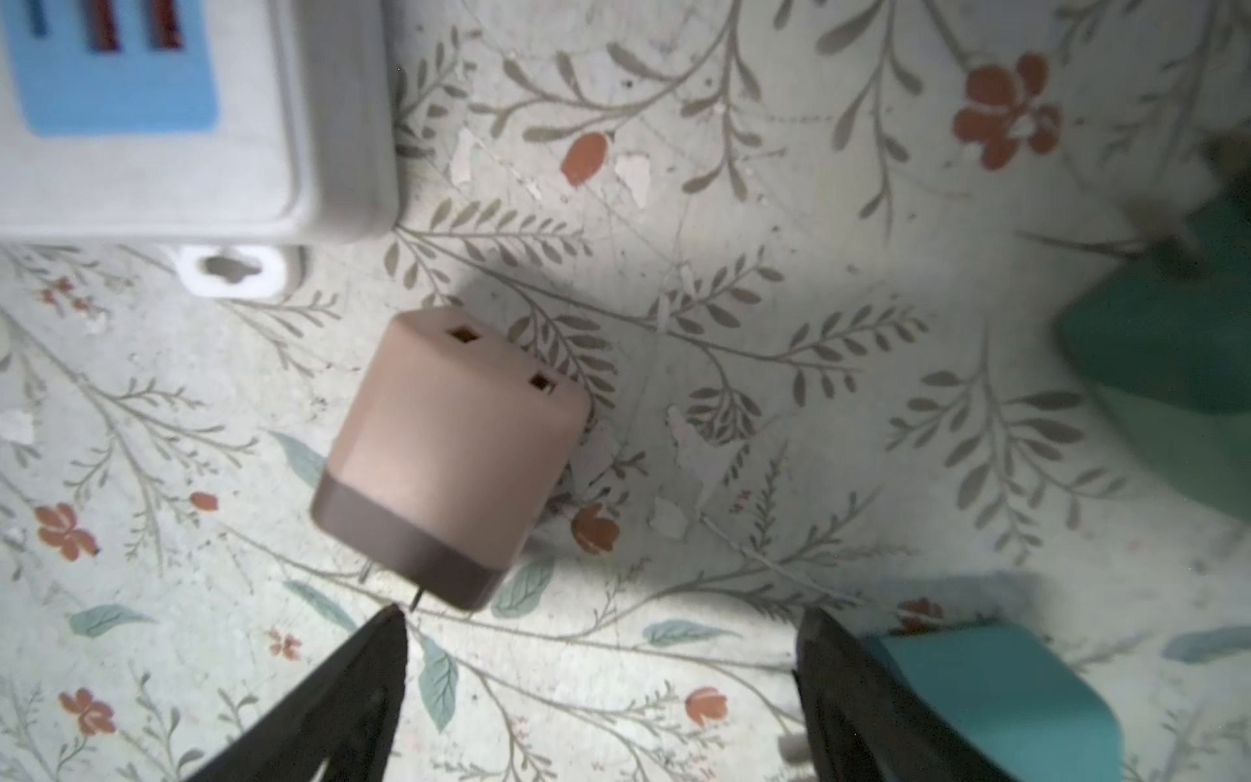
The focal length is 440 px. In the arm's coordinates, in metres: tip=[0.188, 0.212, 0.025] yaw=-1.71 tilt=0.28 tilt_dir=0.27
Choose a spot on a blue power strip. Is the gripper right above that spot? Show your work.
Blue power strip: at (111, 60)
Going straight down, the gripper lands at: (606, 574)
Offset right in the image ≈ -0.071 m
Offset up in the image ≈ 0.099 m
Image right, in the arm's axes = (cos(yaw), sin(yaw)) = (cos(-1.71), sin(-1.71)) = (-0.139, -0.990)
Image up, in the arm's axes = (-sin(yaw), cos(yaw)) = (0.990, -0.139)
Move = offset right · image right + offset up · image up = -0.071 · (-0.139, -0.990) + 0.099 · (0.990, -0.139) = (0.108, 0.057) m
Target = tip + move = (0.188, 0.212) + (0.108, 0.057) = (0.296, 0.269) m
Distance to move = √(0.108² + 0.057²) = 0.122 m
Lined up (within 0.02 m)? 0.122 ≥ 0.02, so no
